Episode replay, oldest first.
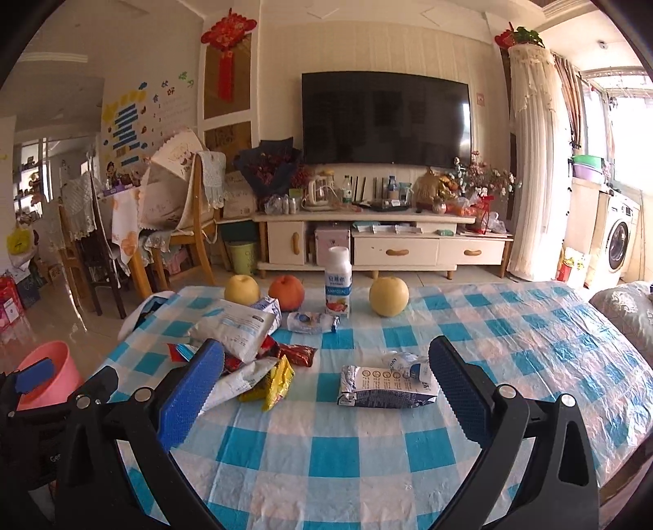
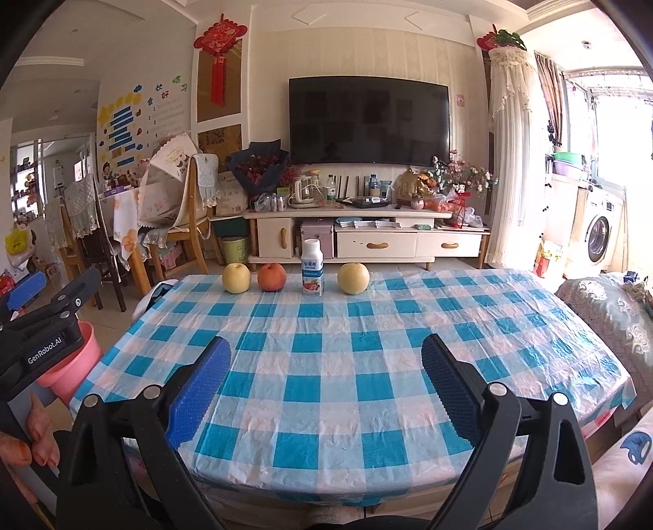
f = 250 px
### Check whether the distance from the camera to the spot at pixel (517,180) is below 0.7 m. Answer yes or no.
no

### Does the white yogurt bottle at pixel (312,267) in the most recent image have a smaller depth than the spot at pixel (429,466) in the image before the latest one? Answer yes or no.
no

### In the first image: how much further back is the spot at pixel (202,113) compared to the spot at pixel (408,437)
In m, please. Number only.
1.29

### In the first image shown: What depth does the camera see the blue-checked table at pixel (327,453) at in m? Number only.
0.23

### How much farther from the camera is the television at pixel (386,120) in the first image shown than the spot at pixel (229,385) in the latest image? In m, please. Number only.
1.11

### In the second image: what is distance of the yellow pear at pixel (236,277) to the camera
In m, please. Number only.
0.61

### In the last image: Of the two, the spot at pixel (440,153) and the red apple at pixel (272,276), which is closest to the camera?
red apple at pixel (272,276)

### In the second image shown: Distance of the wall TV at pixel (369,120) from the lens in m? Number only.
1.58

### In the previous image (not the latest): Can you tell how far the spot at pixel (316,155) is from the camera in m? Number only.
1.60

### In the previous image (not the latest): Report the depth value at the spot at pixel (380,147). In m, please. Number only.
1.55

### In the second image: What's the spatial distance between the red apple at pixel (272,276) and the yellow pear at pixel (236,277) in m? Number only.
0.09

